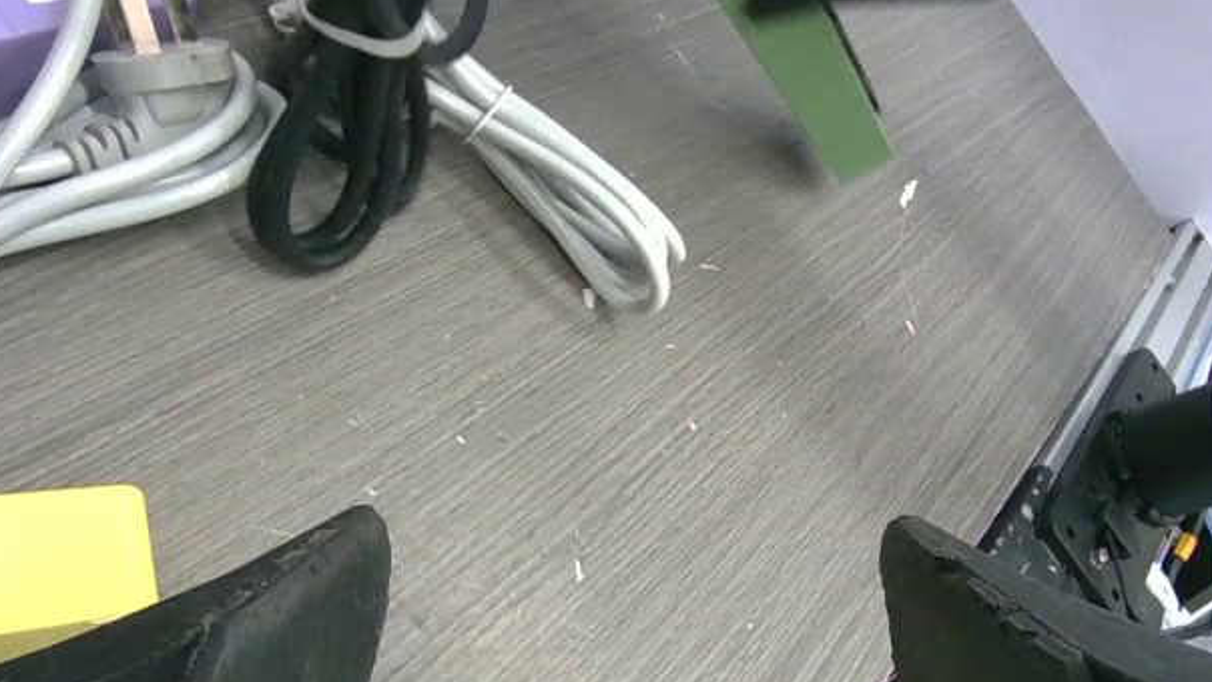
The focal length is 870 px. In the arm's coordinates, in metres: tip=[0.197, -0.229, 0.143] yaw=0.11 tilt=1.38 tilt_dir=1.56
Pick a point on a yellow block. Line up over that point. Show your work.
Yellow block: at (41, 556)
Spot straight below the gripper: (404, 661)
Gap right in the image ≈ -0.091 m
Gap up in the image ≈ 0.008 m
Image right, in the arm's axes = (cos(yaw), sin(yaw)) = (cos(0.11), sin(0.11)) = (0.994, 0.110)
Image up, in the arm's axes = (-sin(yaw), cos(yaw)) = (-0.110, 0.994)
Move = gap right × image right + gap up × image up = -0.091 × (0.994, 0.110) + 0.008 × (-0.110, 0.994) = (-0.091, -0.002) m
New position = tip + move = (0.197, -0.229) + (-0.091, -0.002) = (0.106, -0.231) m
Distance to move = √((-0.091)² + (-0.002)²) = 0.091 m
Lined up before moving (within 0.02 m)? 0.091 ≥ 0.02, so no
